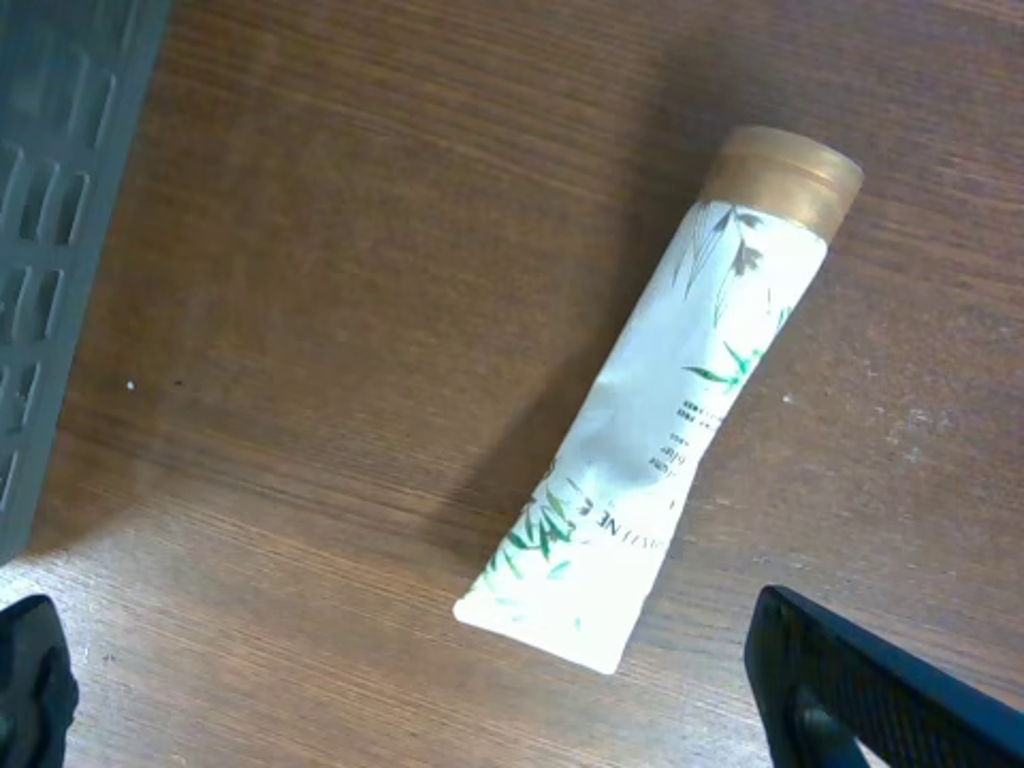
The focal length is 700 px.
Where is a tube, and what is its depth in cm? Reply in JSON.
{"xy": [560, 594], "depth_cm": 26.4}
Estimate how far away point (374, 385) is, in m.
0.296
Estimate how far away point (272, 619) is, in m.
0.308
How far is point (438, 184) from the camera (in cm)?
28.8
